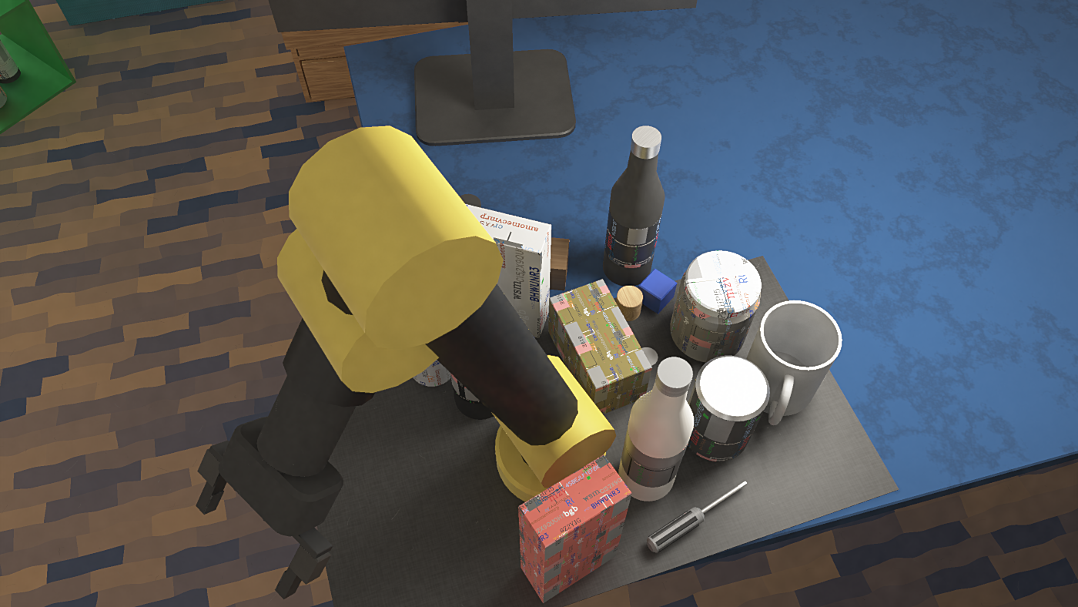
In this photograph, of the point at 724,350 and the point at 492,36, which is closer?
the point at 724,350

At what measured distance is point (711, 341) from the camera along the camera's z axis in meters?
0.98

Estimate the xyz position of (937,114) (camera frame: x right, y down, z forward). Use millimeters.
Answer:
(558, -265, 1244)

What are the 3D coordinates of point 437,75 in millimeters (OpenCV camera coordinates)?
(-144, -324, 1267)

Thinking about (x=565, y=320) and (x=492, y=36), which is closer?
(x=565, y=320)

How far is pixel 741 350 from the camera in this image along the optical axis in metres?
1.04

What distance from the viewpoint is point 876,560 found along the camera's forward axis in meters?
1.64

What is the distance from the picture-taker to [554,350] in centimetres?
103.5

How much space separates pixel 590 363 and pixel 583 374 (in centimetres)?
2.1

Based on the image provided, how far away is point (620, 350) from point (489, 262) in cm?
46.6

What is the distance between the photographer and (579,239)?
1124 millimetres

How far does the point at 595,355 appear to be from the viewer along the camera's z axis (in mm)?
948

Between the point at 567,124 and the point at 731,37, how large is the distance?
0.31m

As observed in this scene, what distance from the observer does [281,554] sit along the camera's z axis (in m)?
1.64

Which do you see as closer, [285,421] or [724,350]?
[285,421]

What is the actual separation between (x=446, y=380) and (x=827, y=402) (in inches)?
16.94

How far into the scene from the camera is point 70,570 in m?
1.63

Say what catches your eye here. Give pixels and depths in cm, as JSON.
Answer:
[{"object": "cylinder", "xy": [630, 302], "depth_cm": 103.3}, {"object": "can", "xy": [726, 407], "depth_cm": 87.5}]
